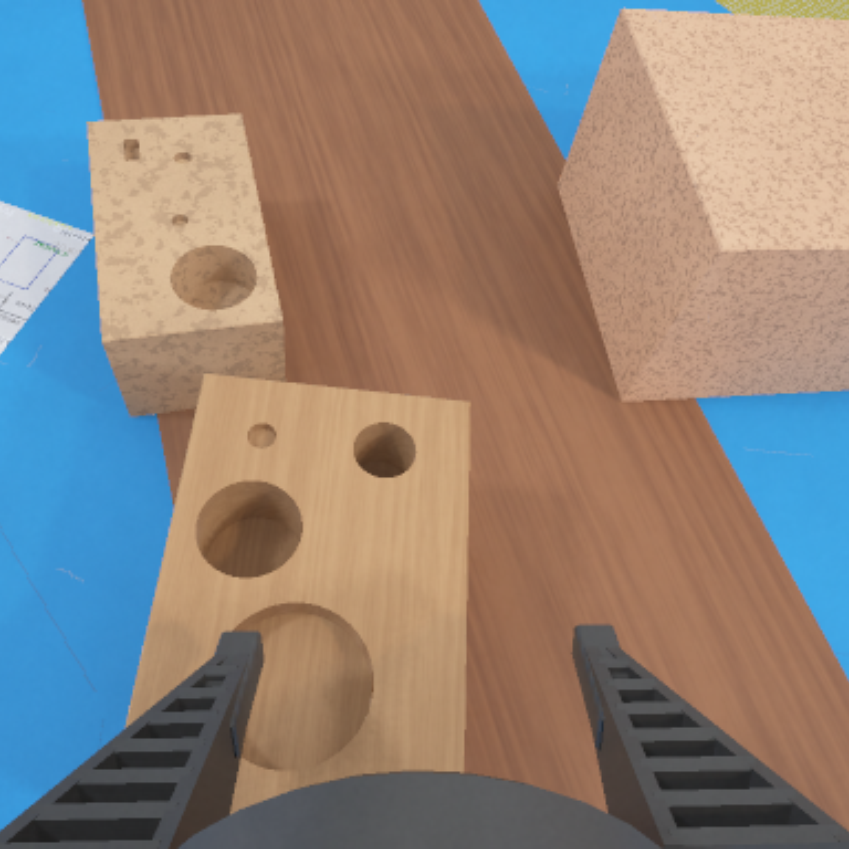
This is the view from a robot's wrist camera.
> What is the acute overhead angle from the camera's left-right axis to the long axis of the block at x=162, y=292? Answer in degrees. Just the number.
76
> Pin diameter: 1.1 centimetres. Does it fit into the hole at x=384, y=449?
yes
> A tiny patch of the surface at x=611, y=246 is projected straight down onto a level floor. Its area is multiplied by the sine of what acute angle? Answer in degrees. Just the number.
0
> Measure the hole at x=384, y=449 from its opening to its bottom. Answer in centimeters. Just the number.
2.4
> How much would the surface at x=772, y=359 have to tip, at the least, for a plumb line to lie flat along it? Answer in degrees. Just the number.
0
